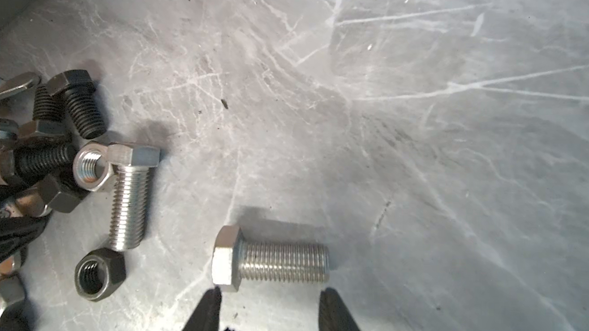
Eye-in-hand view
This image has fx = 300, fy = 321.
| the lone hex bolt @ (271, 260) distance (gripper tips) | 3 centimeters |
